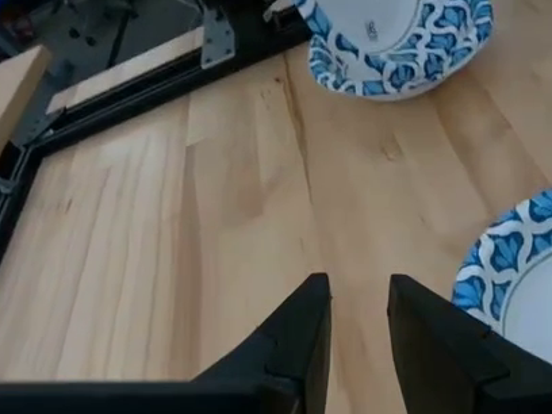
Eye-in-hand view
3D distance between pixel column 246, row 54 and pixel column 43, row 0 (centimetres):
354.3
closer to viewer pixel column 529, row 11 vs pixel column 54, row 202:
pixel column 529, row 11
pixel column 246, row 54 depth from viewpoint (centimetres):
59.7
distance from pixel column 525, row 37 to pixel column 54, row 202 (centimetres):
58.8
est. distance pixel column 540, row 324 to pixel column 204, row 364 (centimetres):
24.3
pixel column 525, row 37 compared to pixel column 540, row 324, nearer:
pixel column 540, row 324
